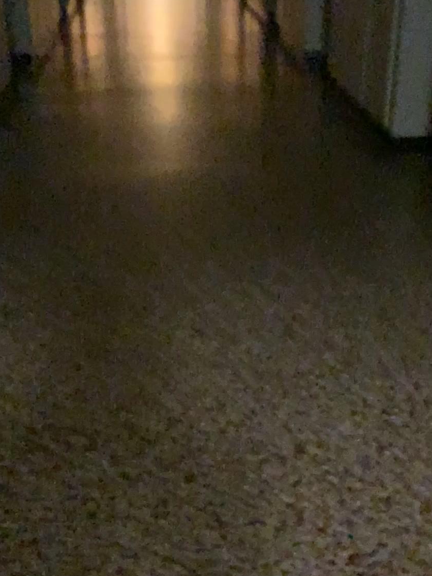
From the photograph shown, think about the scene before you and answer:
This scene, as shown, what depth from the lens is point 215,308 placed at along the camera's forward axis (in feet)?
10.3

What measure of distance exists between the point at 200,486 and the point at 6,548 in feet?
1.68

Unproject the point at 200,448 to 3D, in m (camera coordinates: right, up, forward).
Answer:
(-0.04, -0.46, 2.29)

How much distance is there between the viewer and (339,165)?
4.88m

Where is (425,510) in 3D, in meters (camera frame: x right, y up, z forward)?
(0.54, -0.57, 2.04)

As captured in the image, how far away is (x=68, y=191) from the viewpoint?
4.43 metres

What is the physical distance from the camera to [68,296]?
323 cm

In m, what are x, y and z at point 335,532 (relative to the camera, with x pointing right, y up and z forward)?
(0.30, -0.60, 1.96)

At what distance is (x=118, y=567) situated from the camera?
1865 mm

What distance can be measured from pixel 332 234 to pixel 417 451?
1736 mm

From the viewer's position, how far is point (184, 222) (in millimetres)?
3994

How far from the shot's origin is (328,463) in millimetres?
2218

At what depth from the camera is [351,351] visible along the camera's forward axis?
110 inches

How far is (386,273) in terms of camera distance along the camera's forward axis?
342cm
